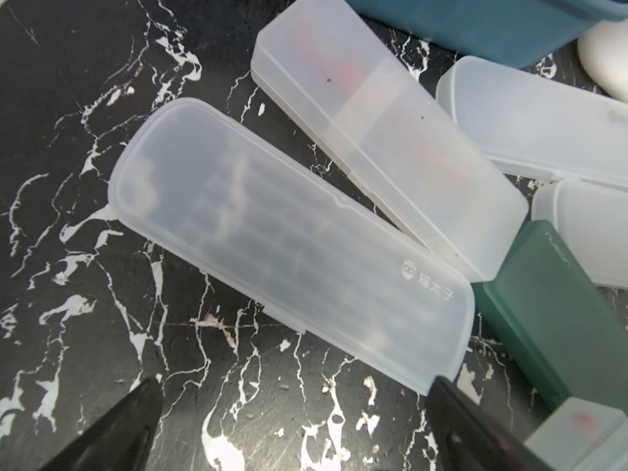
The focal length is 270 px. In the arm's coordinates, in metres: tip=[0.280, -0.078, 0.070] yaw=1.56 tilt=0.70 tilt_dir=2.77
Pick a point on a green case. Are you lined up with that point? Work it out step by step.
Green case: pixel (548, 313)
Where the gripper would land if lowered vertically: (267, 352)
Gap right in the picture ≈ 0.182 m
Gap up in the picture ≈ 0.017 m
Picture right, in the arm's axes = (cos(yaw), sin(yaw)) = (cos(1.56), sin(1.56)) = (0.011, 1.000)
Picture up, in the arm's axes = (-sin(yaw), cos(yaw)) = (-1.000, 0.011)
Move = gap right × picture right + gap up × picture up = 0.182 × (0.011, 1.000) + 0.017 × (-1.000, 0.011) = (-0.015, 0.182) m
New position = tip + move = (0.280, -0.078) + (-0.015, 0.182) = (0.265, 0.104) m
Distance to move = √((-0.015)² + 0.182²) = 0.183 m
Lined up (within 0.02 m)? 0.183 ≥ 0.02, so no
